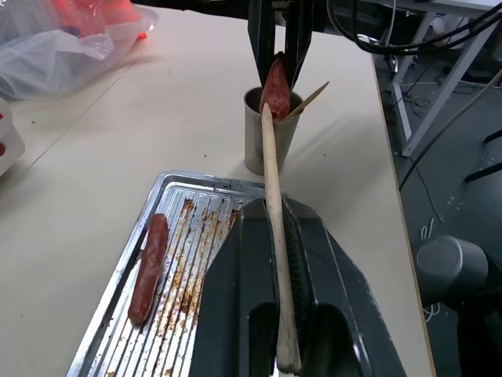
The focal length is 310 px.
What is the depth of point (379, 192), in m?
0.34
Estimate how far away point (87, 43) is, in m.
0.43
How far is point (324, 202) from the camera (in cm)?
32.5
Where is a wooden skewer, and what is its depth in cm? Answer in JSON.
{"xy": [288, 351], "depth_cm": 6.5}
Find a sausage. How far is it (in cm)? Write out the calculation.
Pixel: (152, 259)
Edge pixels: (136, 322), (163, 215)
Apparent size = √((163 - 136)² + (322 - 215)²) = 110 px
True size ≈ 9.5 cm
Depth = focal length · true size / apparent size = 310 · 9.5 / 110 = 26.8 cm
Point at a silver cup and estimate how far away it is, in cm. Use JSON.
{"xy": [252, 125], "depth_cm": 30.7}
